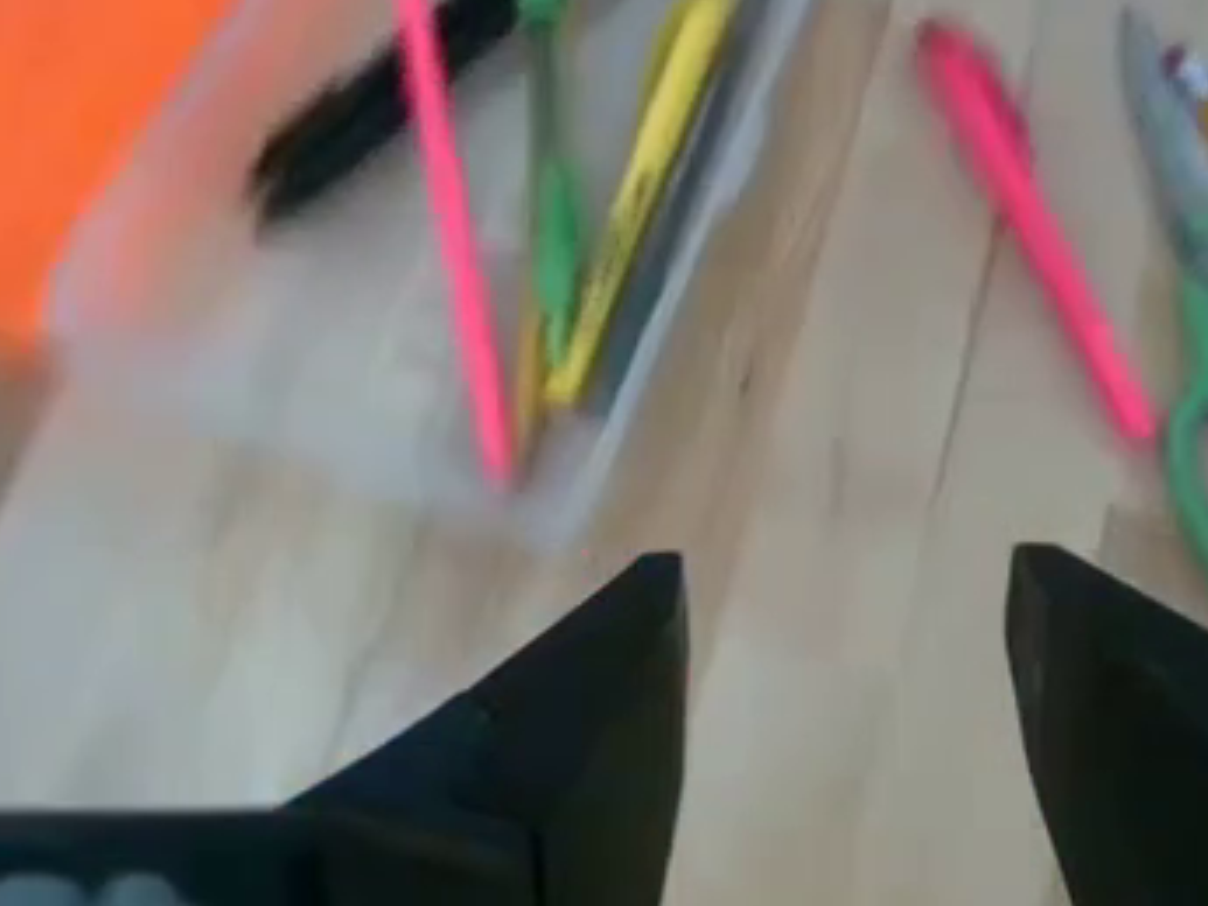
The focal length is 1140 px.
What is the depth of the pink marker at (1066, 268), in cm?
33.3
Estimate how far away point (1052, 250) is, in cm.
30.8
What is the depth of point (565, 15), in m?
0.329
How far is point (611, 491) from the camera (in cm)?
28.3
